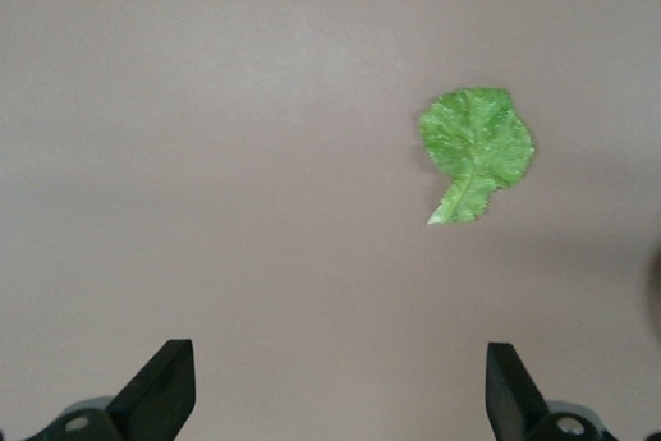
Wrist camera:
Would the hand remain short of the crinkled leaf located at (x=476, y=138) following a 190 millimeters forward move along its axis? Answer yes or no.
Yes

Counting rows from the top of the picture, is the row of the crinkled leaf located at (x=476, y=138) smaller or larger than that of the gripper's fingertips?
Smaller

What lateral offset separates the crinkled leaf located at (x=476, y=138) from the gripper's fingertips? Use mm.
129 to the right

